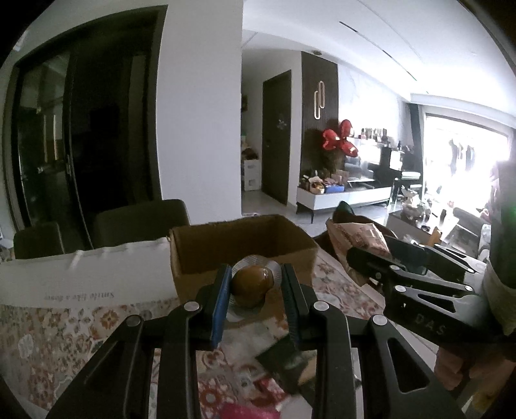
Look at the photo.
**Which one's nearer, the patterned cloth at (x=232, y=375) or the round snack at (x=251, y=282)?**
The round snack is in front.

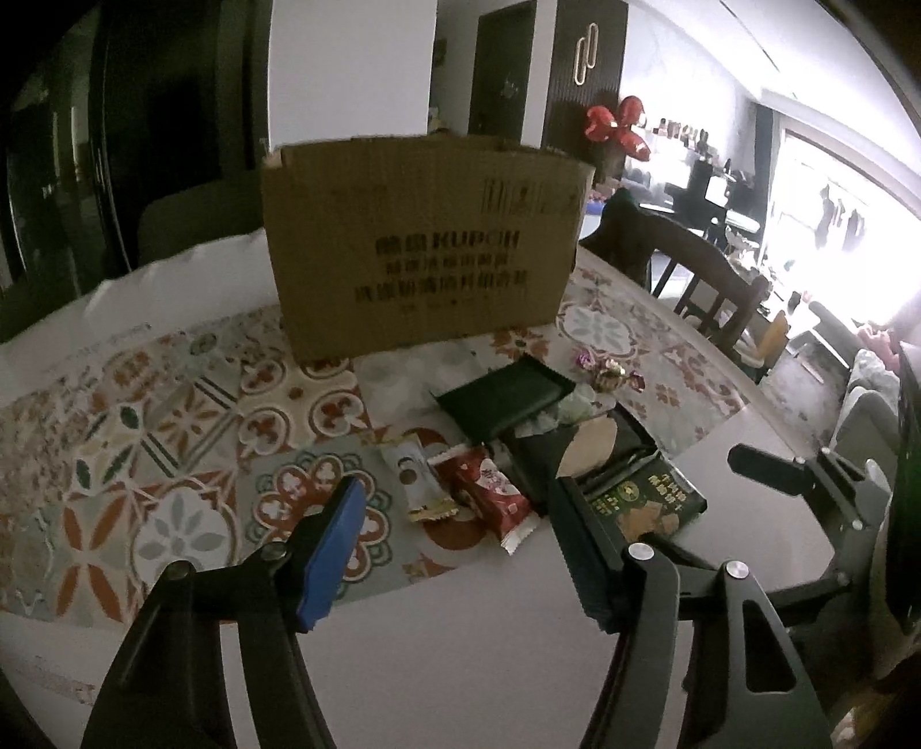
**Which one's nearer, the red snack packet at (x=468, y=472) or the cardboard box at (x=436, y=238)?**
The red snack packet is in front.

